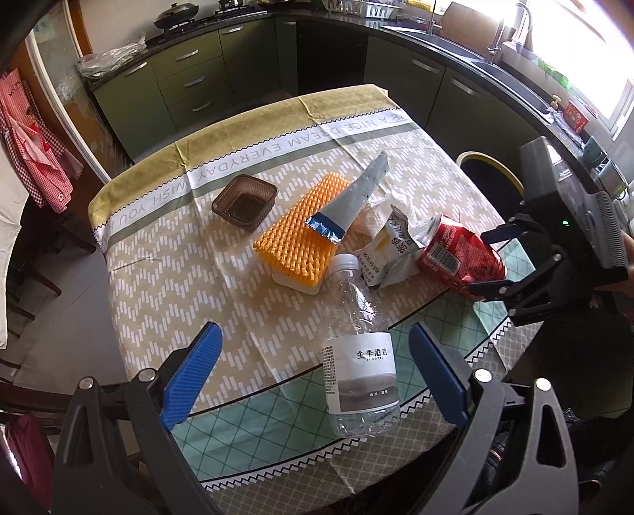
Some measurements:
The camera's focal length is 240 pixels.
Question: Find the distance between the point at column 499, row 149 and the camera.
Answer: 23 in

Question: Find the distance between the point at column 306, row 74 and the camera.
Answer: 49 in

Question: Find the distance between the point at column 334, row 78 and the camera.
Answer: 42 in

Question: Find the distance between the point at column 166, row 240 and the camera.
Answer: 12 in

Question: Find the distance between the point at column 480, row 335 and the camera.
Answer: 10 in

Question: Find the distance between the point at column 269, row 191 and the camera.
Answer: 12 in

